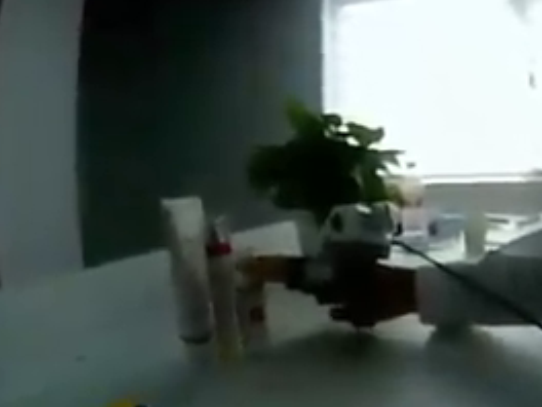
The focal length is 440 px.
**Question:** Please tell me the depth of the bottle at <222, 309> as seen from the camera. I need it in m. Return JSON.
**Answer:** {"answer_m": 0.493}

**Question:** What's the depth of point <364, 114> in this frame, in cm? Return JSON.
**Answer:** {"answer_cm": 243.5}

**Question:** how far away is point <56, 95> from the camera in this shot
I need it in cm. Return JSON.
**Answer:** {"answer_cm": 274.2}

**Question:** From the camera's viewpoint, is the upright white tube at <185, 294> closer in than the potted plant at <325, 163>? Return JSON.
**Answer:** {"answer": true}

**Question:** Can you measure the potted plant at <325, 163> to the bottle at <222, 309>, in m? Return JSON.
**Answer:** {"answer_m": 0.548}

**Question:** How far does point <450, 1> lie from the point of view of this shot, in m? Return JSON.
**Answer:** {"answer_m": 2.107}

